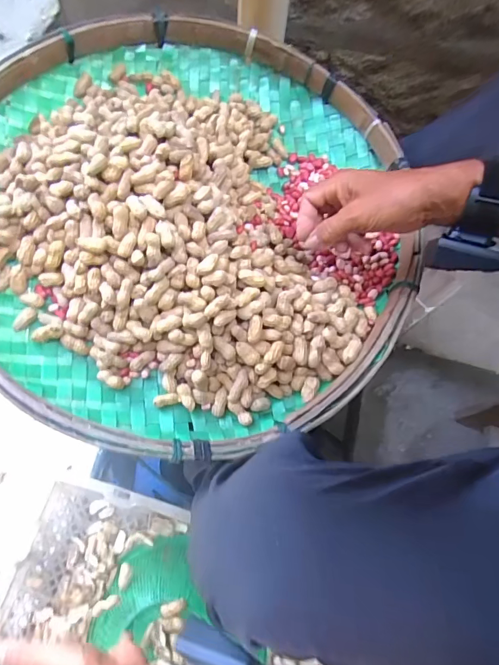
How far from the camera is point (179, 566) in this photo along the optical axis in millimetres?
588

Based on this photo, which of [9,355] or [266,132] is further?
[266,132]

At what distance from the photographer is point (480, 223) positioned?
38.6 cm

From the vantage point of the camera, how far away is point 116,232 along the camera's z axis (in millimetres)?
418

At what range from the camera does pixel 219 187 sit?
478 mm

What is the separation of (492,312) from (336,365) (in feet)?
1.719

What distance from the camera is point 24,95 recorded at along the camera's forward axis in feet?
1.559

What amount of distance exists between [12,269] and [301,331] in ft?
1.074

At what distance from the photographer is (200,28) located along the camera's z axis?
525mm

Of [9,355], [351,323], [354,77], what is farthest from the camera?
[354,77]

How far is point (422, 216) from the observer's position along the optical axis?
0.401 metres

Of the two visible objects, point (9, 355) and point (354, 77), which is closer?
point (9, 355)

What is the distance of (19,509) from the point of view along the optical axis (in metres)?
0.625

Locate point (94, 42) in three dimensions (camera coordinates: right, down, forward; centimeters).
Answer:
(-20.6, -38.5, 51.1)

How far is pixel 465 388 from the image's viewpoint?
2.309ft

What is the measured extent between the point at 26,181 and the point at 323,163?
0.392m

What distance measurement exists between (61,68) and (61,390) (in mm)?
411

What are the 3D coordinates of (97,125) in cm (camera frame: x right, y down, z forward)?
(-18.0, -24.6, 46.2)

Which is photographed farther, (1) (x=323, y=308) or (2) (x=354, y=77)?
(2) (x=354, y=77)

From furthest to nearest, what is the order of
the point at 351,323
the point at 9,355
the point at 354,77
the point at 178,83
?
the point at 354,77 > the point at 178,83 > the point at 351,323 > the point at 9,355

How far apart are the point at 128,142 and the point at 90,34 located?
0.653ft

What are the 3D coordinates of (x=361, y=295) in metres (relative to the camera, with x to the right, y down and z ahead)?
(0.141, -0.048, 0.529)

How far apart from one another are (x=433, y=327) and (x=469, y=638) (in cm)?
62.6
